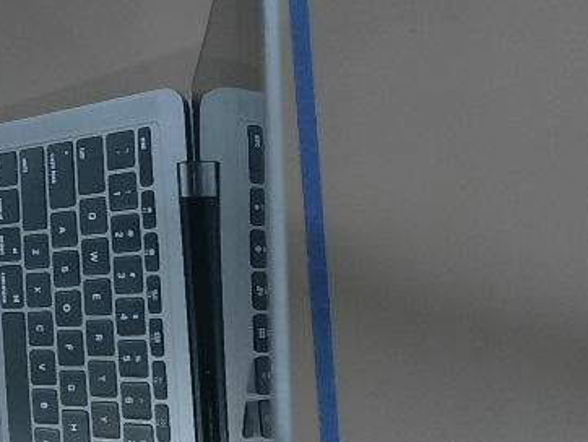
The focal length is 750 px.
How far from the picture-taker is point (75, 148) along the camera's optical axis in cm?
39.4

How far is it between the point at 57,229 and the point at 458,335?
216 millimetres

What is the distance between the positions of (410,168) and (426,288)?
0.202 feet

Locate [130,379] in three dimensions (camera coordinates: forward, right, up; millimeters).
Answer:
(376, -83, -81)

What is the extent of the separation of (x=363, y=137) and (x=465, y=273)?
0.086m

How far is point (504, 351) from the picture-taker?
0.387 m

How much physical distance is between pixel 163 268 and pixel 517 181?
18.1 centimetres

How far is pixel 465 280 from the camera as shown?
388mm

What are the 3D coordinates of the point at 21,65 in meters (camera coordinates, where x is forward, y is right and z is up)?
(0.413, -0.152, 0.087)

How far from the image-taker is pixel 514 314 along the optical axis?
387 millimetres

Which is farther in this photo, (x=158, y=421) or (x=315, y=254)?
(x=315, y=254)

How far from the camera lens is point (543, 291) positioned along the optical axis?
385 millimetres

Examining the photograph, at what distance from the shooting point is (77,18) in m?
0.410

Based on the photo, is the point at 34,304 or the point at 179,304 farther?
the point at 34,304

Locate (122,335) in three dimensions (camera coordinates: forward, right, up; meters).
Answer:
(0.378, -0.087, -0.058)

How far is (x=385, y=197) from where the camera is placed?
391 mm

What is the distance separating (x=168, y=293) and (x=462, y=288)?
14.8 centimetres

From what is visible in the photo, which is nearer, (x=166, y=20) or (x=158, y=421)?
(x=158, y=421)

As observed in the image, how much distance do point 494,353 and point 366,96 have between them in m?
0.145

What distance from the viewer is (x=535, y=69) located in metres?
0.385

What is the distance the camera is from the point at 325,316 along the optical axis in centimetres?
39.4
